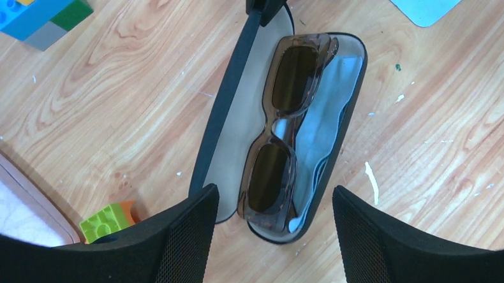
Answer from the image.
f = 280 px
The black oblong case at x=235, y=123, relative to the gripper: left side or right side?
left
how far till the fingertips are even with the black oblong case at x=235, y=123
In millimeters, please. Number only.
47
